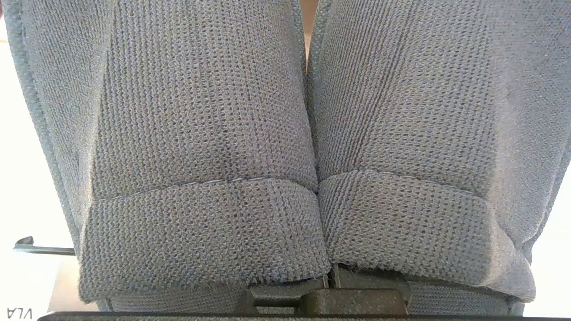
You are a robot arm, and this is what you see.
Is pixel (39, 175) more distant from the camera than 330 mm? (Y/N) Y.
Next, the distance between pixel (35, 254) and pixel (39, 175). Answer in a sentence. The real-world distance between pixel (35, 254) and pixel (39, 175) is approximately 366 mm.
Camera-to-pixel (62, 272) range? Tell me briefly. The scene depth at pixel (62, 272) is 373 mm.
